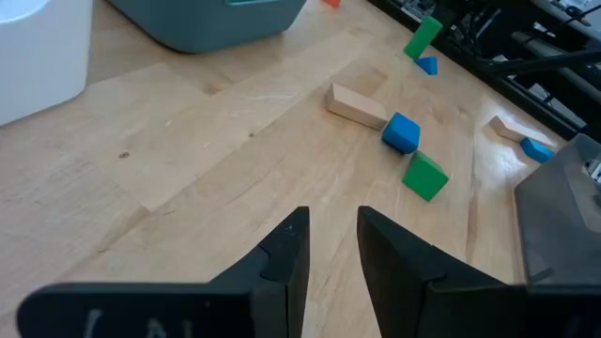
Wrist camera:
Q: As seen in the frame, on which horizontal side of the tan wooden block at (x=355, y=107) are the fingertips?
A: left
Q: Is the blue cube at (x=401, y=131) more than 130 millimetres distant from the gripper fingertips along a straight line?
A: yes
Q: In which vertical direction within the image would the gripper move away from the tan wooden block at (x=355, y=107)?
A: down
